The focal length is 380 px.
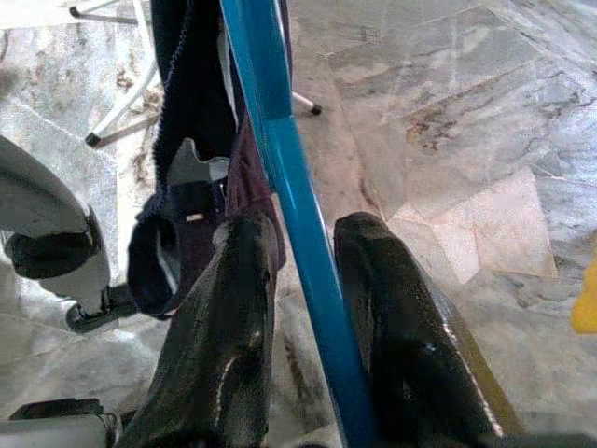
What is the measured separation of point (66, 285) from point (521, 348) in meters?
0.881

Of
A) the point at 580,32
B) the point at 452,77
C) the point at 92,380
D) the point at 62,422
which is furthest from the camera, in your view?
the point at 580,32

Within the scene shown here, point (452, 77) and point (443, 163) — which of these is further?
point (452, 77)

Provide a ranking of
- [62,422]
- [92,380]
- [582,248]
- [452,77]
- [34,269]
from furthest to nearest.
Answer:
1. [452,77]
2. [582,248]
3. [92,380]
4. [34,269]
5. [62,422]

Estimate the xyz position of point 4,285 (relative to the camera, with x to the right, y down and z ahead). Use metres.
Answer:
(-0.597, 0.130, 0.764)

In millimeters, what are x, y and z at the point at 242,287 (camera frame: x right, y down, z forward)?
(-10, 13, 71)

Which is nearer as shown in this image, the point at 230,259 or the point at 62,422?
the point at 230,259

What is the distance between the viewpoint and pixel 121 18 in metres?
1.123

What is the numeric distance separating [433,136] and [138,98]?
31.93 inches

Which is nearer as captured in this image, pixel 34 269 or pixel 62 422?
pixel 62 422

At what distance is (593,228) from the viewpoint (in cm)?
99.2

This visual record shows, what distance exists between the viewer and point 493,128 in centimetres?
110.7

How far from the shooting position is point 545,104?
46.59 inches

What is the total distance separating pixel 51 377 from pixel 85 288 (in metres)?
0.293

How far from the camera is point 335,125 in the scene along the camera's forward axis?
1037 millimetres

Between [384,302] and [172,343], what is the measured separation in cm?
3.7

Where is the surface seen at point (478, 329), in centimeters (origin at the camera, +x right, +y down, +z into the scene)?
(40.0, 24.0, 83.4)

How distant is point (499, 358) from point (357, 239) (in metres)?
0.887

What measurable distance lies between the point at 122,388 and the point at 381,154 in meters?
0.799

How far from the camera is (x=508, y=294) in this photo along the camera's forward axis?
0.879m

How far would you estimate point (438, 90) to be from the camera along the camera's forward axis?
3.773 feet

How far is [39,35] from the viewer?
105.7 centimetres

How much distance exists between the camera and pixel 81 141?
92.1cm
